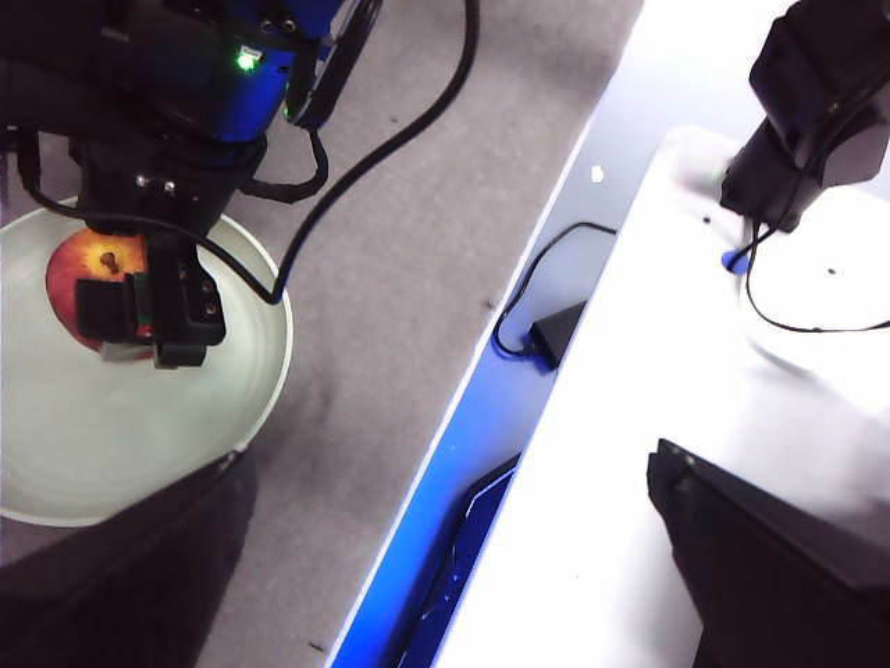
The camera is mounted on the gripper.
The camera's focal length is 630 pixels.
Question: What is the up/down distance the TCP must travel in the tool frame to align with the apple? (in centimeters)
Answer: 0.1 cm up

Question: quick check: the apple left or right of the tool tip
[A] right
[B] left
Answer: B

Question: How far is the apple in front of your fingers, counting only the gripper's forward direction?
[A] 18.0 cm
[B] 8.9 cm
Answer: A

